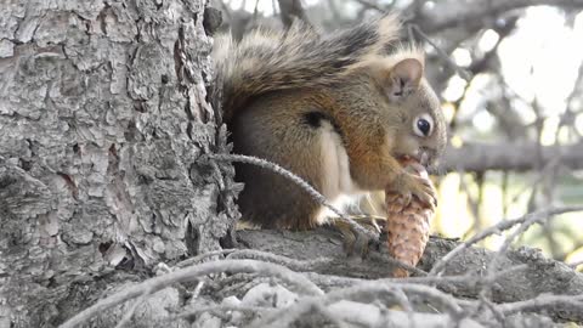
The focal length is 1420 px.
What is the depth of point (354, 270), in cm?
86.3
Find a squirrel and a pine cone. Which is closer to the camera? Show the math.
Squirrel: pixel (327, 117), depth: about 98.9 cm
Pine cone: pixel (407, 225), depth: about 87.1 cm
Depths: 87.1 < 98.9
Answer: pine cone
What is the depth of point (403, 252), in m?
0.848
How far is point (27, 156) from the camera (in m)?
0.764
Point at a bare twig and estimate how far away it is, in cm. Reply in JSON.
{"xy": [299, 184], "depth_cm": 77.6}
